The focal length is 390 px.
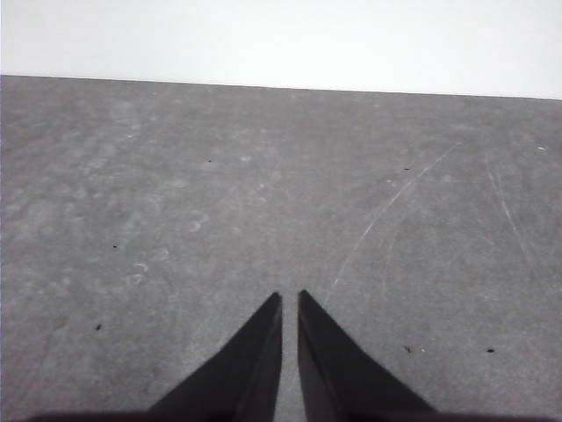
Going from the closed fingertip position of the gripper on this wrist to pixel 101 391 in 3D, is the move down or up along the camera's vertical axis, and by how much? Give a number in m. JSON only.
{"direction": "down", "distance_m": 0.071}

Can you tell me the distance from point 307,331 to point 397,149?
1.448ft

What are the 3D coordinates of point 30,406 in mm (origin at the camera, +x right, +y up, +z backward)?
(-137, -104, -209)

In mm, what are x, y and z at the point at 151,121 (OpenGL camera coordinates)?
(-186, 120, -541)

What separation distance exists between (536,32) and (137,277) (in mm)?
670

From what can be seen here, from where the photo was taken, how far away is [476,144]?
1.729ft

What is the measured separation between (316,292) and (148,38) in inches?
21.77

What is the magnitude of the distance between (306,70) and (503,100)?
34.4cm

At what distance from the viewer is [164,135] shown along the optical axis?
1.662 ft

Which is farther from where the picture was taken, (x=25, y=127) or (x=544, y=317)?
(x=25, y=127)

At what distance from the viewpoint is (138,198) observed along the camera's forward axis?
38.3cm

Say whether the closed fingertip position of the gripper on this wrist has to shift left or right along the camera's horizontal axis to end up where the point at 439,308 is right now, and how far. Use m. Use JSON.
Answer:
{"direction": "right", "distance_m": 0.107}

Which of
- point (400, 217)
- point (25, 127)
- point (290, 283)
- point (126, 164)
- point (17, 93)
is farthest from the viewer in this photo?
point (17, 93)

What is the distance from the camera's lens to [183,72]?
26.75 inches

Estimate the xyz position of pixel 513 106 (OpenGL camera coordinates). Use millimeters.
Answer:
(375, 172, -663)

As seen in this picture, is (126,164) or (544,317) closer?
(544,317)

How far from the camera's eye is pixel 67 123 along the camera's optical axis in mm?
521

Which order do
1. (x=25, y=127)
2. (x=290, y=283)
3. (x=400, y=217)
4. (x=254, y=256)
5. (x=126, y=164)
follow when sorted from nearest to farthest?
(x=290, y=283)
(x=254, y=256)
(x=400, y=217)
(x=126, y=164)
(x=25, y=127)

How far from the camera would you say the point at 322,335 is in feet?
0.303

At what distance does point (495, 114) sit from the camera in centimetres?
62.8

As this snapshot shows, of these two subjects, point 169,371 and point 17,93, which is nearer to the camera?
point 169,371

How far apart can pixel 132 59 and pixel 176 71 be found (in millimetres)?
73

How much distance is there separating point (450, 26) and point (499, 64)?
4.16 inches

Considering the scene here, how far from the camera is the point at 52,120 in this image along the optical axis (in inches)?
20.87

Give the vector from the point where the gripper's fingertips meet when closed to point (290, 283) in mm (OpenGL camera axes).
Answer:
(1, -26, -173)

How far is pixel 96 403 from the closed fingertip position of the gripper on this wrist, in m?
0.157

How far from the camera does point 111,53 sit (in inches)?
26.11
